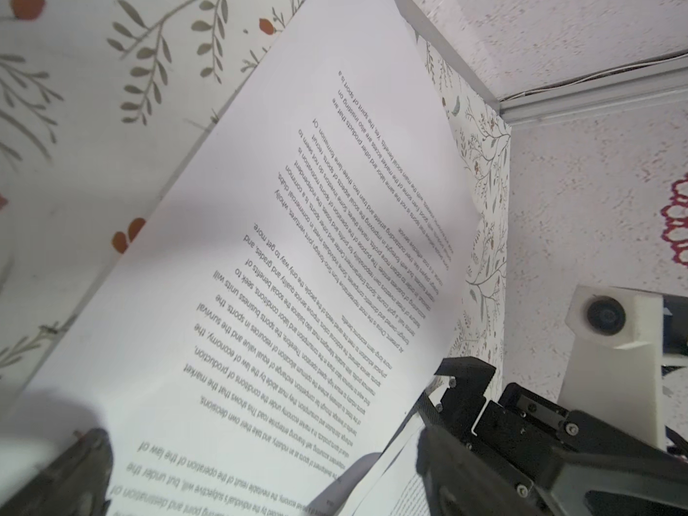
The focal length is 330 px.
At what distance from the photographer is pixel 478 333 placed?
46.8 centimetres

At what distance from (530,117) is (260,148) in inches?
23.69

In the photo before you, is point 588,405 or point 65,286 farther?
point 588,405

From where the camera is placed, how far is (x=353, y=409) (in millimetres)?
207

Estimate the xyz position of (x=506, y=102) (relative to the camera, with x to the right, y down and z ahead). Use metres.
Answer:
(0.255, -0.238, 0.610)

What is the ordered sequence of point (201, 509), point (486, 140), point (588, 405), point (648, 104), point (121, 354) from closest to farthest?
1. point (121, 354)
2. point (201, 509)
3. point (588, 405)
4. point (486, 140)
5. point (648, 104)

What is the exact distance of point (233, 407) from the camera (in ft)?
0.42

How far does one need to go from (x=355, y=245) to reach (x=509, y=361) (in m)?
0.58

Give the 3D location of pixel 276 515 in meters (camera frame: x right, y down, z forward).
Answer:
(-0.033, 0.115, 0.153)

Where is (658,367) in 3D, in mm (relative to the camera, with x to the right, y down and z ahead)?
(163, 55, 219)

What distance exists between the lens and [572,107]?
0.58 meters

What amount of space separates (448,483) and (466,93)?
376mm

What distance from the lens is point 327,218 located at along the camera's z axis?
177 mm

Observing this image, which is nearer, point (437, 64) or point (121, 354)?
point (121, 354)

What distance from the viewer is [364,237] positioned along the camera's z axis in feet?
0.68

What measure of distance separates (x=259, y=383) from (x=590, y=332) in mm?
208

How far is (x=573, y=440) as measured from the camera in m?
0.22

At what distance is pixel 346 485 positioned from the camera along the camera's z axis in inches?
8.01

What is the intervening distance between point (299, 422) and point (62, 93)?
158 millimetres

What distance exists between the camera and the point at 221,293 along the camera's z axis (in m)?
0.12

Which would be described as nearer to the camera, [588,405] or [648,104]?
[588,405]

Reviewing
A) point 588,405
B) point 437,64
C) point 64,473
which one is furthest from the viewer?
point 437,64

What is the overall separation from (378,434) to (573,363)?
5.28 inches
